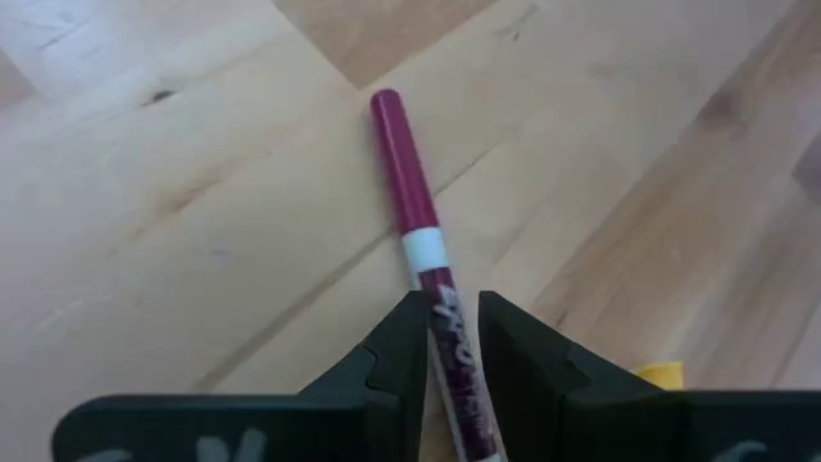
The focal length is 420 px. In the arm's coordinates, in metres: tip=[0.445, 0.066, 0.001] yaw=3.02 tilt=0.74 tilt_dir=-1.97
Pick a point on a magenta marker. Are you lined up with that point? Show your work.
Magenta marker: at (459, 383)
Spot straight below the gripper: (449, 305)
Error right in the picture ≈ 0.002 m
Error up in the picture ≈ -0.019 m
Picture right, in the arm's axes = (cos(yaw), sin(yaw)) = (cos(3.02), sin(3.02)) = (-0.993, 0.121)
Picture up, in the arm's axes = (-sin(yaw), cos(yaw)) = (-0.121, -0.993)
Move = error right × picture right + error up × picture up = 0.002 × (-0.993, 0.121) + (-0.019) × (-0.121, -0.993) = (0.000, 0.019) m
Goal = tip + move = (0.445, 0.066) + (0.000, 0.019) = (0.445, 0.085) m
Distance to move = √(0.000² + 0.019²) = 0.019 m
Lined up (within 0.02 m)? 0.019 < 0.02, so yes
